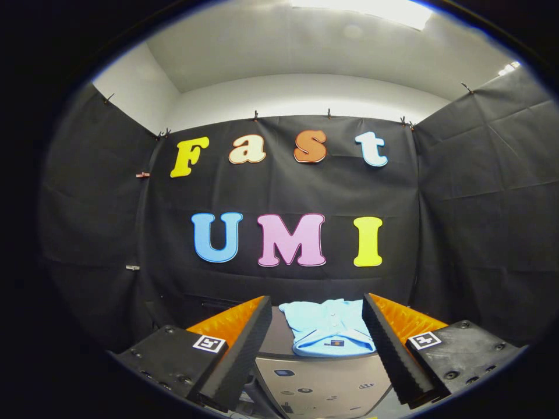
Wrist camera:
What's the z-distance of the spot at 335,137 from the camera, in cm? 115.3 cm, roughly.
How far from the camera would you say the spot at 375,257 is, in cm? The spot at 375,257 sits about 89.4 cm away.
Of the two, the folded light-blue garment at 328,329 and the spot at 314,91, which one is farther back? That's the spot at 314,91.
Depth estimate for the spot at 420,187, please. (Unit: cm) Depth: 97.3 cm.
